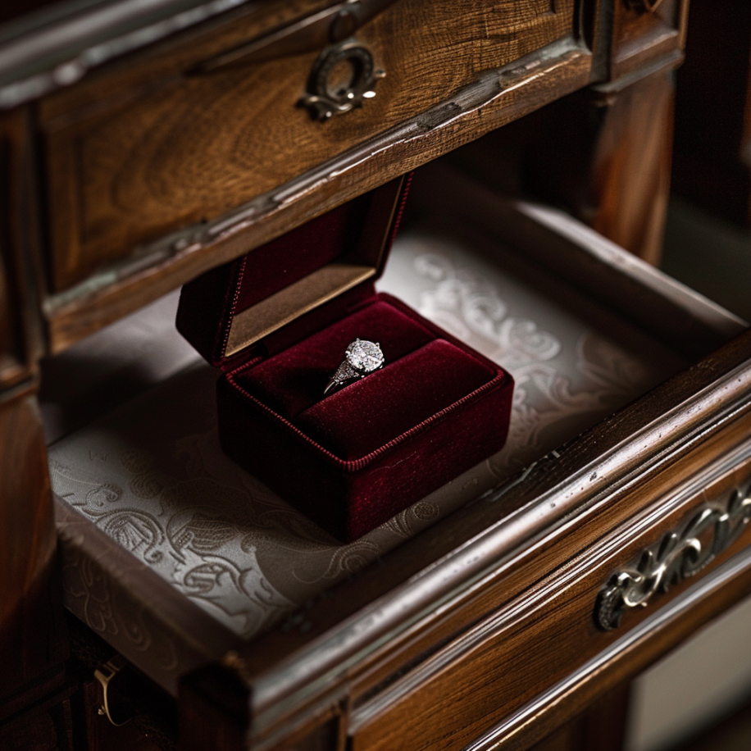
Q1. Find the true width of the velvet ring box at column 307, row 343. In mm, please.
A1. 63 mm.

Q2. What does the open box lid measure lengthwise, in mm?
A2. 73 mm.

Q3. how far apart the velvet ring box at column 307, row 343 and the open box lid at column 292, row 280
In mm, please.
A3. 19 mm.

